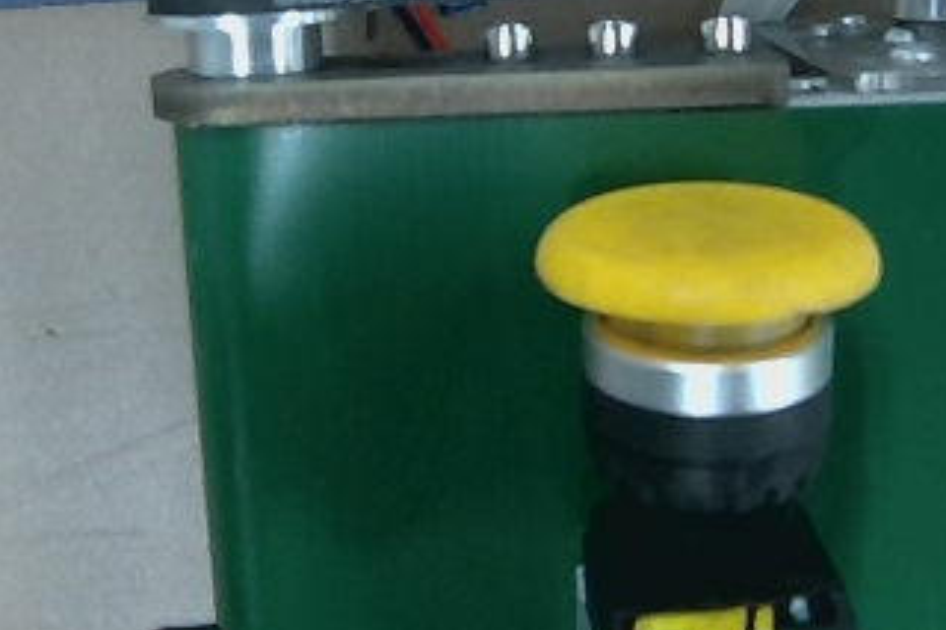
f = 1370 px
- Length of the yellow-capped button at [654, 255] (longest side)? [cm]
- Around 4.3 cm, longest side.
